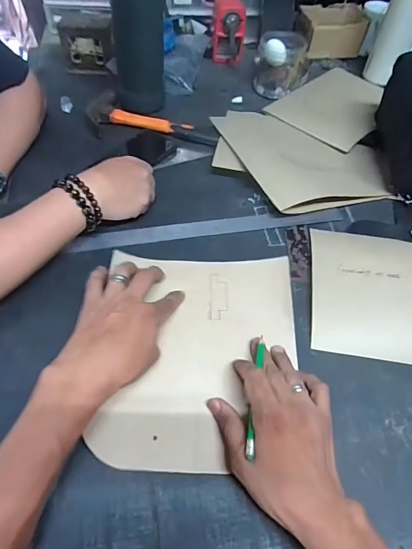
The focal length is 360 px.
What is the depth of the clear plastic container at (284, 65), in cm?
77.6
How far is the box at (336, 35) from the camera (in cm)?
89.9
